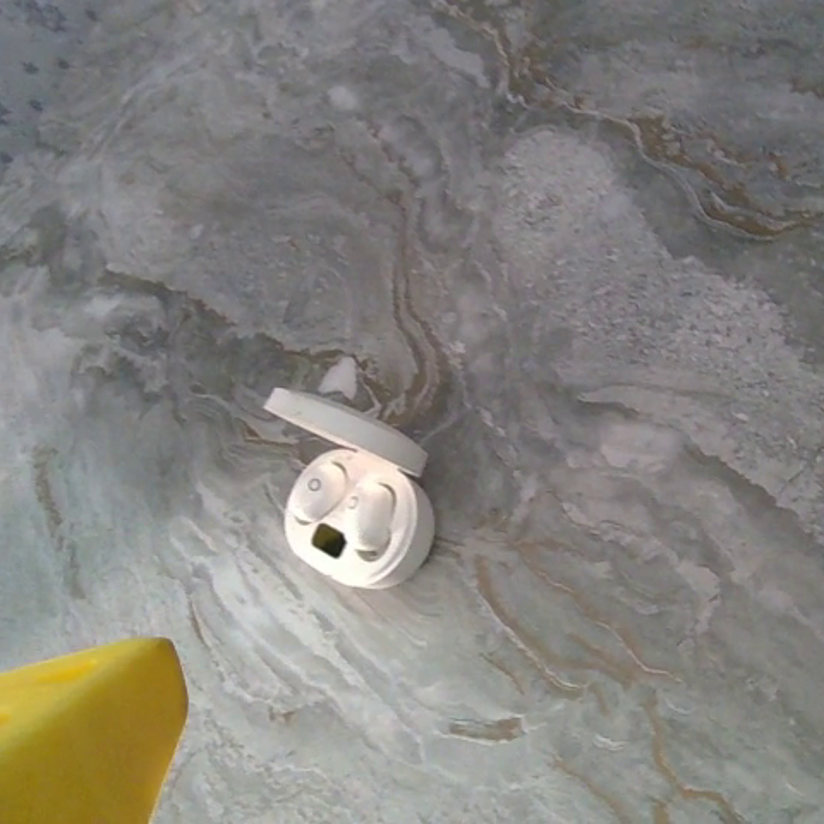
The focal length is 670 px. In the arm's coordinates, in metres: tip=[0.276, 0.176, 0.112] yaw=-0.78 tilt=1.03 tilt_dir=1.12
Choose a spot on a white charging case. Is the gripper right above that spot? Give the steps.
White charging case: at (357, 515)
Spot straight below the gripper: (695, 711)
Offset right in the image ≈ -0.090 m
Offset up in the image ≈ 0.060 m
Image right, in the arm's axes = (cos(yaw), sin(yaw)) = (cos(-0.78), sin(-0.78)) = (0.711, -0.703)
Image up, in the arm's axes = (-sin(yaw), cos(yaw)) = (0.703, 0.711)
Move = offset right × image right + offset up × image up = -0.090 × (0.711, -0.703) + 0.060 × (0.703, 0.711) = (-0.022, 0.106) m
New position = tip + move = (0.276, 0.176) + (-0.022, 0.106) = (0.254, 0.282) m
Length of the move = √((-0.022)² + 0.106²) = 0.108 m
Lined up (within 0.02 m)? 0.108 ≥ 0.02, so no
